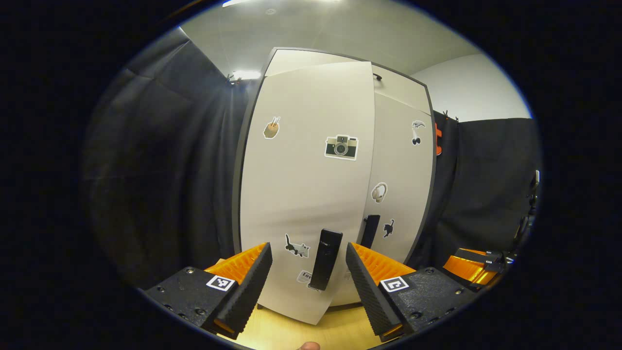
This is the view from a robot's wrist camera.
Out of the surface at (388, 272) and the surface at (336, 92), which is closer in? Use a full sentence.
Between the surface at (388, 272) and the surface at (336, 92), the one more in the foreground is the surface at (388, 272).
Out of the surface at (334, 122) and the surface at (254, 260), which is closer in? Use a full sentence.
Between the surface at (334, 122) and the surface at (254, 260), the one more in the foreground is the surface at (254, 260).
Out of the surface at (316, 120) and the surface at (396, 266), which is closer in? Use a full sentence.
Between the surface at (316, 120) and the surface at (396, 266), the one more in the foreground is the surface at (396, 266).
